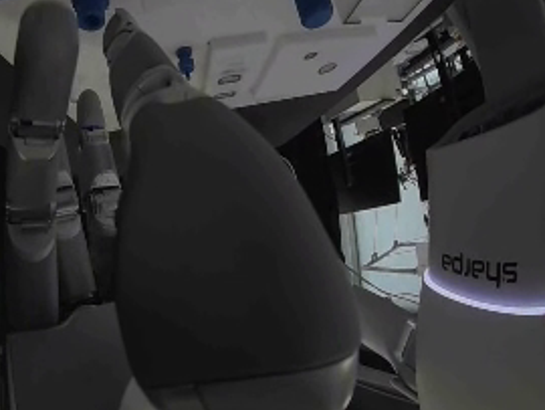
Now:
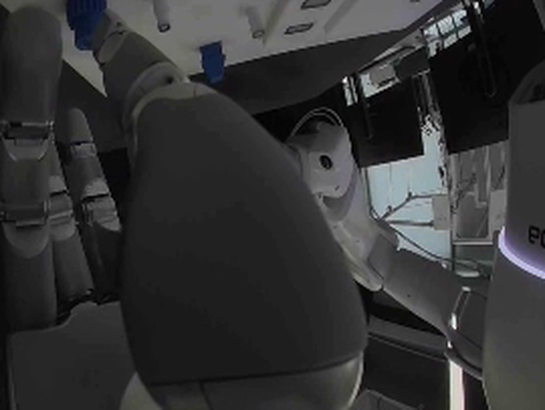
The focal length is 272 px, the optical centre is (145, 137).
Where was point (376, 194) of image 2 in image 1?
[363, 241]
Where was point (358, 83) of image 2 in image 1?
[338, 133]
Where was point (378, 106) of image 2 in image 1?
[357, 155]
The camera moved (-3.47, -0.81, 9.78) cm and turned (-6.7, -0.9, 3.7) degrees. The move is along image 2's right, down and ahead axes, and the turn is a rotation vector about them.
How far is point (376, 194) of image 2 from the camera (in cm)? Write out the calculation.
Match in image 1: (363, 241)
Lens distortion: too large to triangulate
Estimated depth ≈ 225.7 cm
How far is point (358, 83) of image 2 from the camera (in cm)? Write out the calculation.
Match in image 1: (338, 133)
Lens distortion: too large to triangulate
Estimated depth ≈ 123.7 cm
